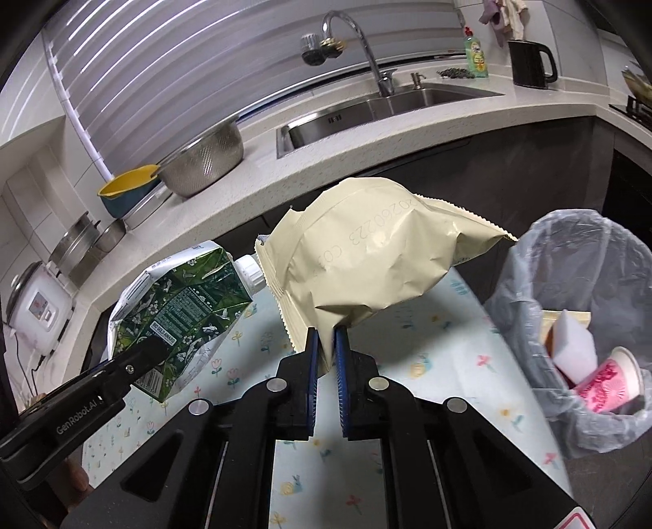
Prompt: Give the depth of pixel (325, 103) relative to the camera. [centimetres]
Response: It's about 74.2 cm away.

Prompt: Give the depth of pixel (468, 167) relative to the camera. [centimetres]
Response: It's about 40.3 cm away.

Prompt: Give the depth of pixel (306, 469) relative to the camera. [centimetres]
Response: It's about 14.4 cm away.

